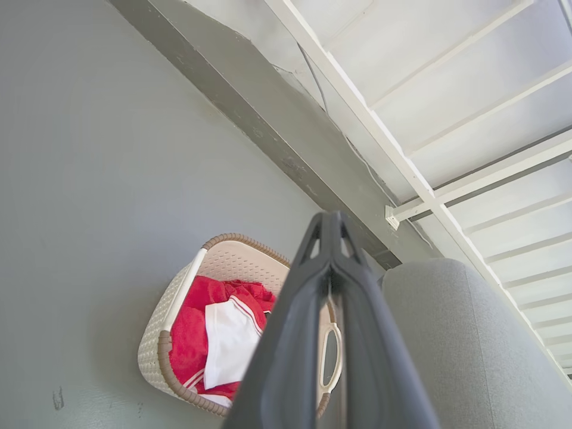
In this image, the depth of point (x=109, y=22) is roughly 24.0 inches.
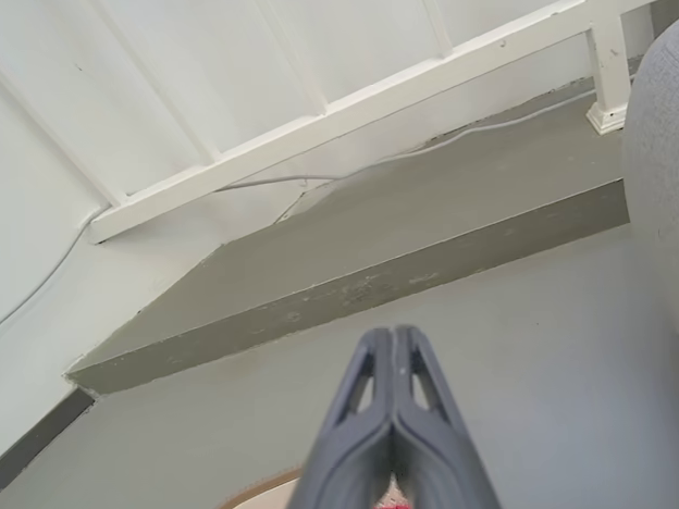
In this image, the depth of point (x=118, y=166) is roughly 36.0 inches.
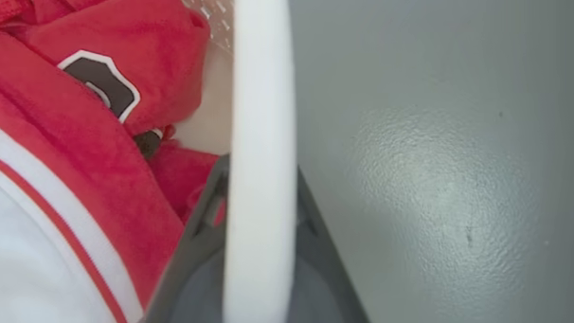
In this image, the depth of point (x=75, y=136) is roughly 6.4 inches.
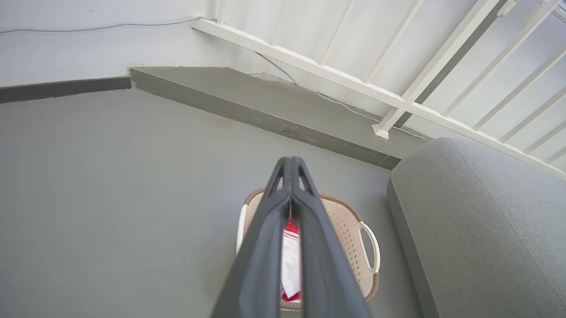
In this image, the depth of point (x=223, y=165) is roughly 25.3 inches.
